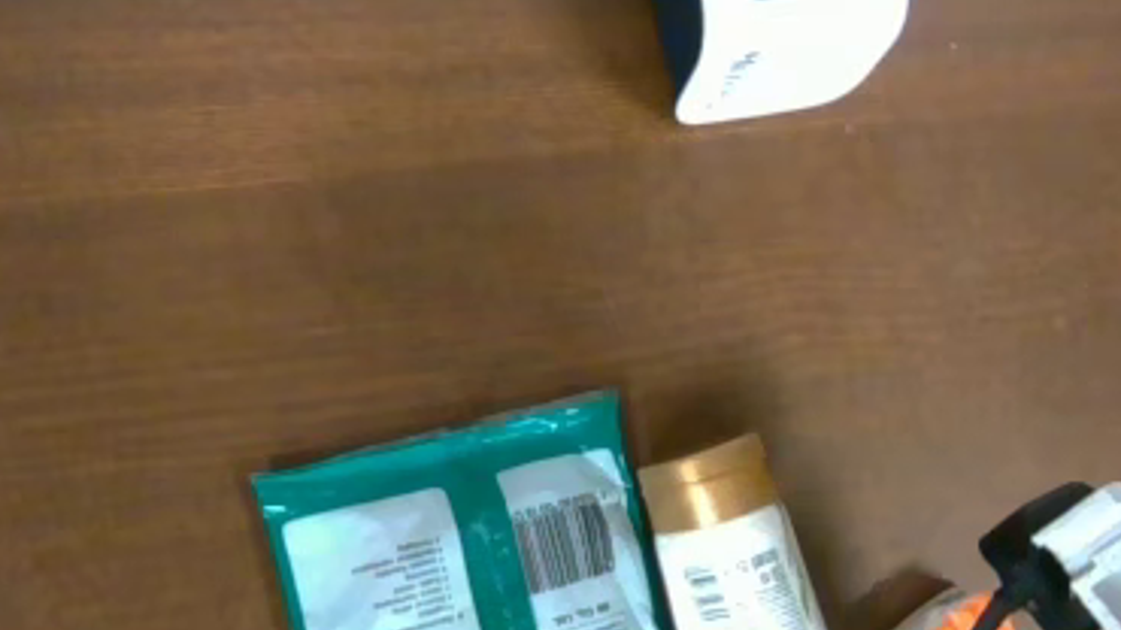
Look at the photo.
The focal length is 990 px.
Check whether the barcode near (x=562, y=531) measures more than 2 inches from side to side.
No.
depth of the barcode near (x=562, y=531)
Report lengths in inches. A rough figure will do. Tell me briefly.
Measured from the camera, the barcode near (x=562, y=531) is 15 inches away.
